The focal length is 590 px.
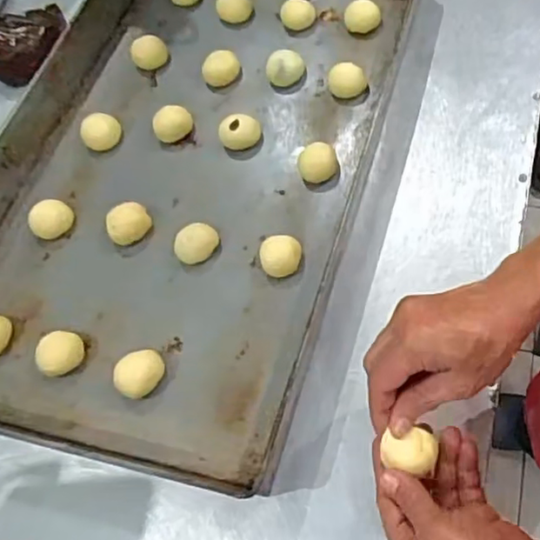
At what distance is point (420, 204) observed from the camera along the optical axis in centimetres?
62.2

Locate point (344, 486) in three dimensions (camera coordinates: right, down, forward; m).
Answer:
(0.071, 0.191, 0.543)

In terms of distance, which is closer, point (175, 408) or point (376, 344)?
point (376, 344)

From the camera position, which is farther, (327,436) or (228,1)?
(228,1)

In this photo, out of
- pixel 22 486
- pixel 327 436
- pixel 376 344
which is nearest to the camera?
pixel 376 344

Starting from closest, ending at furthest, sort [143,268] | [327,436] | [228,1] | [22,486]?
[327,436] < [22,486] < [143,268] < [228,1]

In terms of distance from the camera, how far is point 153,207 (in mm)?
713

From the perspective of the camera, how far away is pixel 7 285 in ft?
2.38

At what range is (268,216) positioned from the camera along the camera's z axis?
666 mm

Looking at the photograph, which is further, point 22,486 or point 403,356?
point 22,486

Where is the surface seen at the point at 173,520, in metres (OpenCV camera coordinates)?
(-0.076, 0.218, 0.575)

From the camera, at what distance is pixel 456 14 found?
27.94 inches

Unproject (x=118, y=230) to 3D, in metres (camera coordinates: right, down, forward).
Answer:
(-0.154, -0.046, 0.694)

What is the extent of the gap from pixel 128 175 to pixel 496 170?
1.398ft

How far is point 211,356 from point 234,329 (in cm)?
3.4

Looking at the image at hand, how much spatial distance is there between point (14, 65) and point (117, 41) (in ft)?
0.42

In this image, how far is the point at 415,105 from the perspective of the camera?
27.28 inches

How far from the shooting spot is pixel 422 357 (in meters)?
0.41

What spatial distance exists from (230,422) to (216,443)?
0.073ft

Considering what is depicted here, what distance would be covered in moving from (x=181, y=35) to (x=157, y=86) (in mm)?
93

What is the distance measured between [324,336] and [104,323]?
22.7 cm

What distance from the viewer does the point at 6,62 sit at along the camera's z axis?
82.8 cm

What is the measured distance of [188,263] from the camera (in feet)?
2.19
